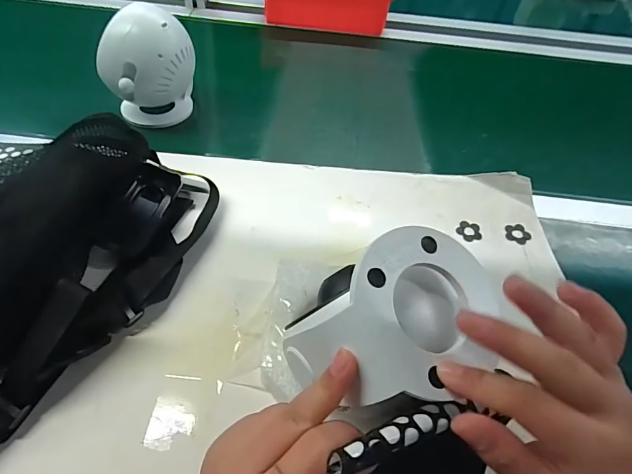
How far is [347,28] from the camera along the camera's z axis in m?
0.730

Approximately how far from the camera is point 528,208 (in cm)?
46.2

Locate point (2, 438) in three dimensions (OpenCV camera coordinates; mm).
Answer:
(-211, 135, 262)

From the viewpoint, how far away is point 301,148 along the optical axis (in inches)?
20.24

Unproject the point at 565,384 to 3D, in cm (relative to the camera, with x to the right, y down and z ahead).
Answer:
(10.5, 6.2, 17.6)

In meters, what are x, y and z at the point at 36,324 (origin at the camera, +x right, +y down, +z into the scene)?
(-0.202, 0.063, 0.280)

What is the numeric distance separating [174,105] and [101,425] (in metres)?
0.411

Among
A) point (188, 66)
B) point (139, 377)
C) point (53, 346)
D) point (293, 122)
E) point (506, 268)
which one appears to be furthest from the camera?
point (293, 122)

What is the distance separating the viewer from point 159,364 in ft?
1.022

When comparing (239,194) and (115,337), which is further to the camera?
(239,194)

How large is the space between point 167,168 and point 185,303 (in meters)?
0.155

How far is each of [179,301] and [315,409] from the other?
0.195 m

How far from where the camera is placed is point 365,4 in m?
0.716

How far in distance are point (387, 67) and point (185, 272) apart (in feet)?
1.639

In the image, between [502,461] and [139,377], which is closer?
[502,461]

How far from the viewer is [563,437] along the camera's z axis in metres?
0.176

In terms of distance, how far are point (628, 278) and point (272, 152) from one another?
1.333ft

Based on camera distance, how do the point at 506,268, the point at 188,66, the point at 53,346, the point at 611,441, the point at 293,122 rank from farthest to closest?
1. the point at 293,122
2. the point at 188,66
3. the point at 506,268
4. the point at 53,346
5. the point at 611,441

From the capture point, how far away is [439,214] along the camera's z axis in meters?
0.450

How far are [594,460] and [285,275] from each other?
223mm

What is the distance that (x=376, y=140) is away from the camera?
1.752 ft

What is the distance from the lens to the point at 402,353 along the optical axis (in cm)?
20.7

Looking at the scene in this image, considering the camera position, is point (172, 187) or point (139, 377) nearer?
point (139, 377)
